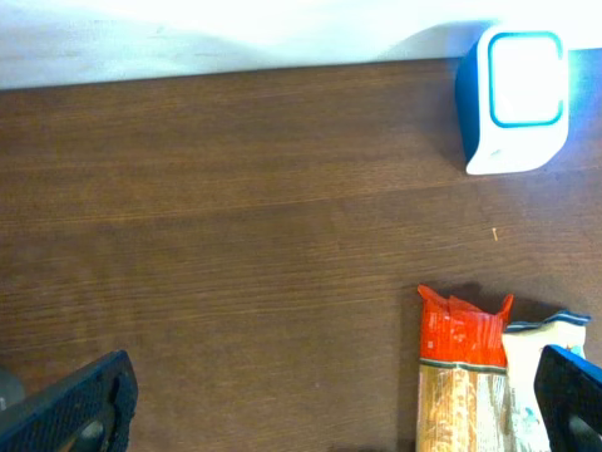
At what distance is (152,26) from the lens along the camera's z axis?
381 millimetres

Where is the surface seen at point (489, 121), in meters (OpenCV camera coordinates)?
(0.174, -0.097, 0.360)

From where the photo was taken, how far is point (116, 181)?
0.417 meters

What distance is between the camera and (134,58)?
1.368ft

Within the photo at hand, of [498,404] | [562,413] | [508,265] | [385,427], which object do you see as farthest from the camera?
[508,265]

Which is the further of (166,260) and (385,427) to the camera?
(166,260)

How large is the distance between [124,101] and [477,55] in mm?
351

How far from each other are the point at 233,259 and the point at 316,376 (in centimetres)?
13.4

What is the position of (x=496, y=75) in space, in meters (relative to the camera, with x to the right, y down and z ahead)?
(0.179, -0.138, 0.358)

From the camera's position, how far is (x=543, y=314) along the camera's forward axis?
386 millimetres

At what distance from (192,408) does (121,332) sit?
0.095 metres

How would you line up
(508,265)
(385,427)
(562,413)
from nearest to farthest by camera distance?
1. (562,413)
2. (385,427)
3. (508,265)

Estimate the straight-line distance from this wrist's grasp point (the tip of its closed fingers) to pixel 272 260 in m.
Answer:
0.306

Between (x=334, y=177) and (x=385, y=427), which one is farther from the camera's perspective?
(x=334, y=177)

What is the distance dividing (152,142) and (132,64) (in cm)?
8.1

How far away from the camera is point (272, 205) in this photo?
412 mm

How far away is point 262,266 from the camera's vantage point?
0.398m

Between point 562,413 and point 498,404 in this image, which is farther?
point 498,404

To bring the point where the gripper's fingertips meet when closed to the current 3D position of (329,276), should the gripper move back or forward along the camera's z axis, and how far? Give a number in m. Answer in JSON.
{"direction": "forward", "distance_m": 0.301}

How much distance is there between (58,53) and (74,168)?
0.108 meters

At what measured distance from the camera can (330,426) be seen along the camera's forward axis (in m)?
0.364

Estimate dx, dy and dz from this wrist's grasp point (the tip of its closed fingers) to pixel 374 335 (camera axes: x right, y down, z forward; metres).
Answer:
(0.062, 0.070, 0.288)

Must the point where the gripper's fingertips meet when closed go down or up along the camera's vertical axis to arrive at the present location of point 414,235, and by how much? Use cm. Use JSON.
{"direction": "up", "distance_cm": 2.4}

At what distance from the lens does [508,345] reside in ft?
1.111

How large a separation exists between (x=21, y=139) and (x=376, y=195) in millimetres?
356

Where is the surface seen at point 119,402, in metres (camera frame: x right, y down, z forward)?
(-0.041, 0.040, 0.096)

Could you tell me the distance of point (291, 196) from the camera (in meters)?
0.414
